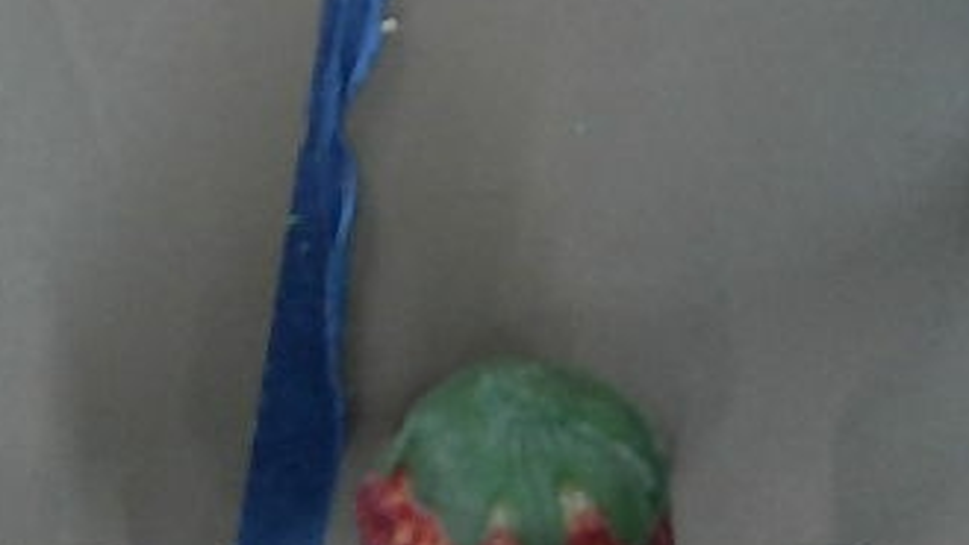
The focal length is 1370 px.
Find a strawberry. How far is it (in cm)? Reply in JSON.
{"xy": [516, 505], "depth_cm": 13.3}
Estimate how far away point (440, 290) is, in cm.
14.8
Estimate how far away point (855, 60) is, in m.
0.14
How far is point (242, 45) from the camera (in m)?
0.14
